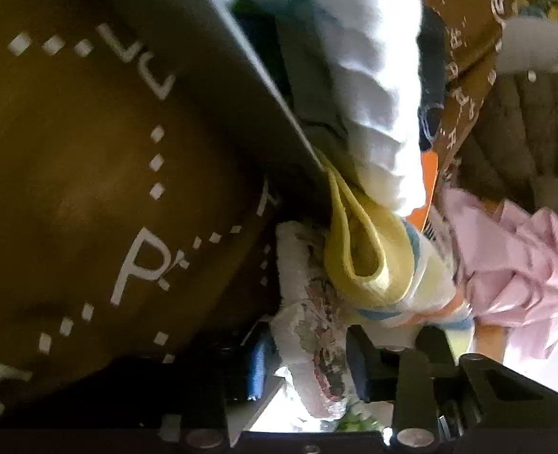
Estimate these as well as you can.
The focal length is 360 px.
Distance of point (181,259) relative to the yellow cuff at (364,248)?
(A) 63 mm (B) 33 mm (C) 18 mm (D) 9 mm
(A)
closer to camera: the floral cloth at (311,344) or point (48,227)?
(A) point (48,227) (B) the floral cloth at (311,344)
(A)
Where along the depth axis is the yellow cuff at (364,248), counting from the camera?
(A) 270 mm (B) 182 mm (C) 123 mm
(C)
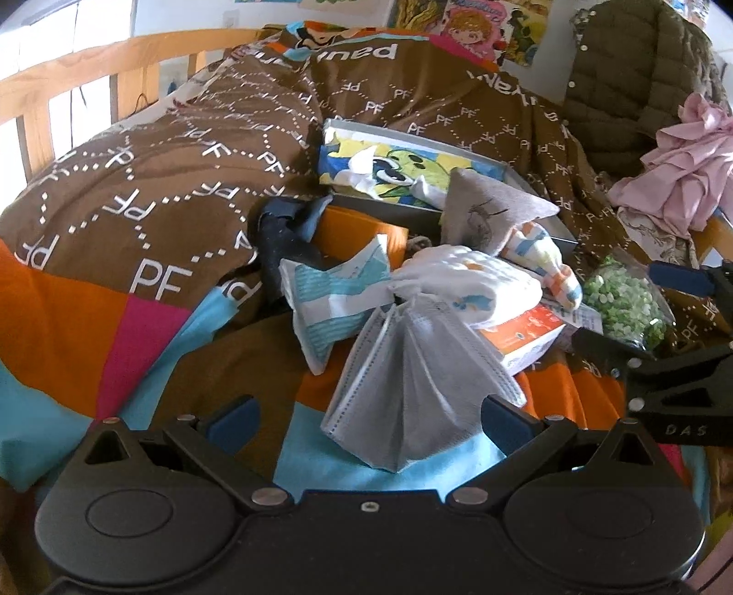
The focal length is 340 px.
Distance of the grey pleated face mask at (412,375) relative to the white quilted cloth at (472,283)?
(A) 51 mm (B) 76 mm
(B)
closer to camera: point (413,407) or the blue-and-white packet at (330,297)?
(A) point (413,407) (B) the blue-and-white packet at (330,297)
(A)
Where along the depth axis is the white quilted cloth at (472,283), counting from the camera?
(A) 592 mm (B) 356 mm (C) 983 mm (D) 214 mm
(D)
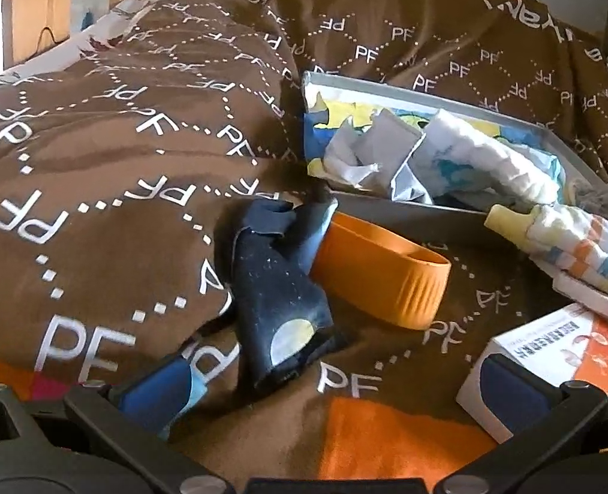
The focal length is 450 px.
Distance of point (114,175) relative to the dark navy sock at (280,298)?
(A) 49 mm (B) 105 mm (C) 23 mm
(B)
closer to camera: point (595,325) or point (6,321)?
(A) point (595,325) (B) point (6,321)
(B)
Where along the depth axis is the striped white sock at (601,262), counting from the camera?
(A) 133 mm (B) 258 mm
(B)
